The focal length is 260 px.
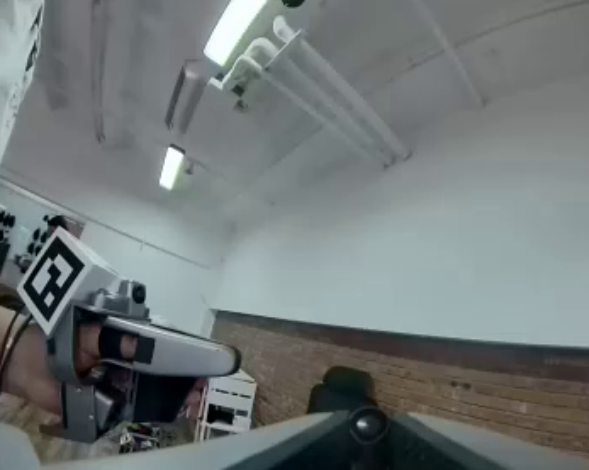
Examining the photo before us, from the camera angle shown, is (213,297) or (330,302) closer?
(330,302)

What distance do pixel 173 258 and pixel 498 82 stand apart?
5161 millimetres

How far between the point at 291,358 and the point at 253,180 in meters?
2.483

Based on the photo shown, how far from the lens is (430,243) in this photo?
1.355 meters

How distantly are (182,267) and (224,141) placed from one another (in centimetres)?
291.8

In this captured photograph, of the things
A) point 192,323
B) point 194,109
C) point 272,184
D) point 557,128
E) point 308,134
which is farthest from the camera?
point 192,323

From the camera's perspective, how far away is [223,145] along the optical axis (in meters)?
2.784

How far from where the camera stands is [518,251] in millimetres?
887

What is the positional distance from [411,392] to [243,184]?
3.503 meters

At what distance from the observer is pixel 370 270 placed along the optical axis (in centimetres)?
167.1

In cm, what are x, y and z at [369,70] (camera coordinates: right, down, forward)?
(48.8, -126.7, 179.4)

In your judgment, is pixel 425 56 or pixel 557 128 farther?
pixel 425 56

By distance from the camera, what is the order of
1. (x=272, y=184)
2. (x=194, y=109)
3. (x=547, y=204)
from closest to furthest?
(x=547, y=204) < (x=194, y=109) < (x=272, y=184)

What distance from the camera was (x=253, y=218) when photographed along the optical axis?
4731 mm

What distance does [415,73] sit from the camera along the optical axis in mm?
1645

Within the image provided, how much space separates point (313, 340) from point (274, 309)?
65.8cm

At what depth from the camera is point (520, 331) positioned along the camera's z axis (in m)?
0.725

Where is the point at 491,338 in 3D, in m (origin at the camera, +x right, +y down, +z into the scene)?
(0.829, 0.423, 0.815)

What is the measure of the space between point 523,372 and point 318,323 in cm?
144.0

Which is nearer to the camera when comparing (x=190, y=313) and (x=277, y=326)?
(x=277, y=326)

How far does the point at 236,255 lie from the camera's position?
15.069 ft

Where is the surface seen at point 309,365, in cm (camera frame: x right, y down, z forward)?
(8.7, 106.7, 194.7)

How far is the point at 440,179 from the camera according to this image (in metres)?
1.525
